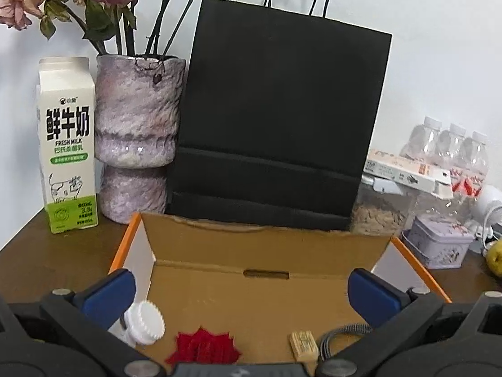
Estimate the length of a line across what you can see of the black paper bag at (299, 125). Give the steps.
Real size ≈ 25.3 cm
Endpoints: (180, 103), (370, 139)
Apparent size = √((370 - 180)² + (139 - 103)²) = 193 px
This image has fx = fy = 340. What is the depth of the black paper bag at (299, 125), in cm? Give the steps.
Distance from the camera = focal length · real size / apparent size = 340 · 25.3 / 193 = 44.6 cm
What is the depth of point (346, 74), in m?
0.394
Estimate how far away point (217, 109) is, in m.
0.420
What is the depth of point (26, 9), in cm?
26.5
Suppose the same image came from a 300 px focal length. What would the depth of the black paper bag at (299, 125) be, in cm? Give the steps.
Distance from the camera = focal length · real size / apparent size = 300 · 25.3 / 193 = 39.3 cm
